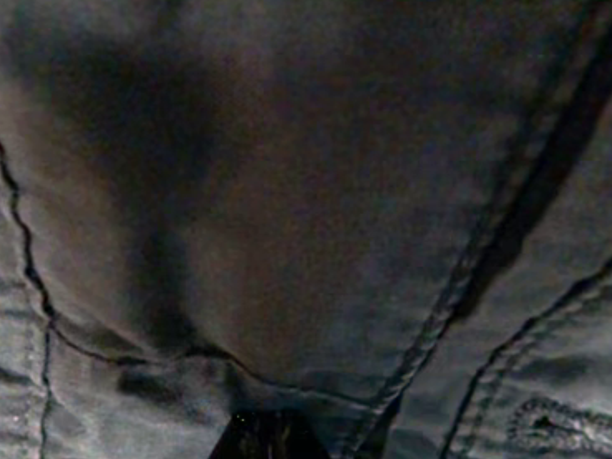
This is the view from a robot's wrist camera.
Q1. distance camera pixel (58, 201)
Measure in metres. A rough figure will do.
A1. 0.07

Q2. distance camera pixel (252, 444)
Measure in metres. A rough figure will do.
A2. 0.08

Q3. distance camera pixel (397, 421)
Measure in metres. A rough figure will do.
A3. 0.09

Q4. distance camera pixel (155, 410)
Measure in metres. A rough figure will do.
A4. 0.08

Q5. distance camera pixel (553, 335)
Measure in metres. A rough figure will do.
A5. 0.08

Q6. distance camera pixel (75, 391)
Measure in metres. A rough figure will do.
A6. 0.08

